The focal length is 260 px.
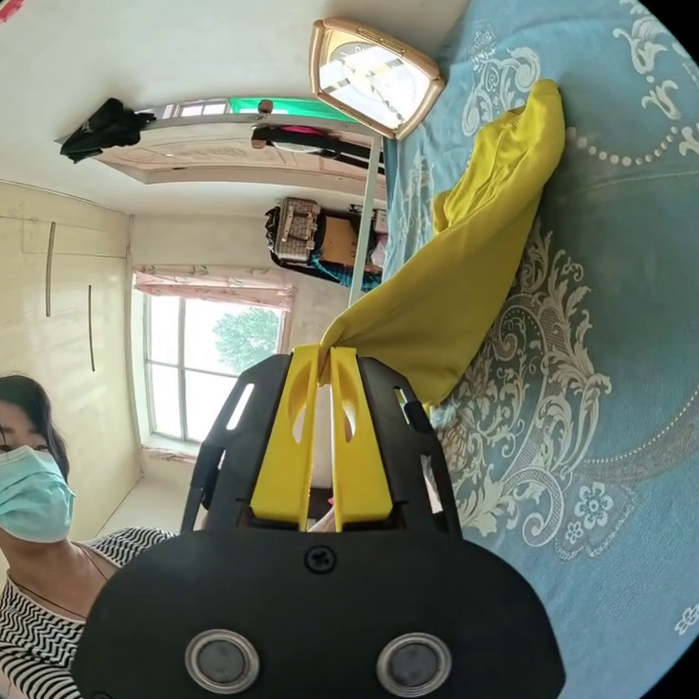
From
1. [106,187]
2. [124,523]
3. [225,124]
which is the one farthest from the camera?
[124,523]

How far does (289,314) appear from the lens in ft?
10.864

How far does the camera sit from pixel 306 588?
0.038m

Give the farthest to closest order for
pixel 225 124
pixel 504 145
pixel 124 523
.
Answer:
pixel 124 523, pixel 225 124, pixel 504 145

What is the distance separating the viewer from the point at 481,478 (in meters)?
0.322

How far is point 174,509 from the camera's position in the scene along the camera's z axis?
10.433 ft

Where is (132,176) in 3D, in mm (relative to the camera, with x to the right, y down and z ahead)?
(-1802, -1501, 1477)

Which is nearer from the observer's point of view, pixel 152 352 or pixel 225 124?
pixel 225 124

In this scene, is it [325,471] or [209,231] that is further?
[325,471]

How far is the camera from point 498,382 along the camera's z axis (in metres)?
0.338

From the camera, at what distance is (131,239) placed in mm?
2756

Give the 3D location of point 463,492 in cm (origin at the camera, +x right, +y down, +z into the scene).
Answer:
(17.6, 21.1, 34.7)

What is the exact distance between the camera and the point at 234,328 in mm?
3458

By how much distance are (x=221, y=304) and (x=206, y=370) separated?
1.075m

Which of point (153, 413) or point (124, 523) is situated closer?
point (124, 523)

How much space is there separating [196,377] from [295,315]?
6.199 ft

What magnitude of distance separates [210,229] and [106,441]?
341.9 centimetres

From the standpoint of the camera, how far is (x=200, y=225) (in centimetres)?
288.6

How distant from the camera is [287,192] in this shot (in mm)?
2091

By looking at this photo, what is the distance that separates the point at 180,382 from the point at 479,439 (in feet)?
14.171

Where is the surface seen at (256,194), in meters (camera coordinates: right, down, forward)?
(-0.862, -1.490, 2.186)

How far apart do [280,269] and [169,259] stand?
1.590 meters

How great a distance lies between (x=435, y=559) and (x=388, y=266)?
975 millimetres
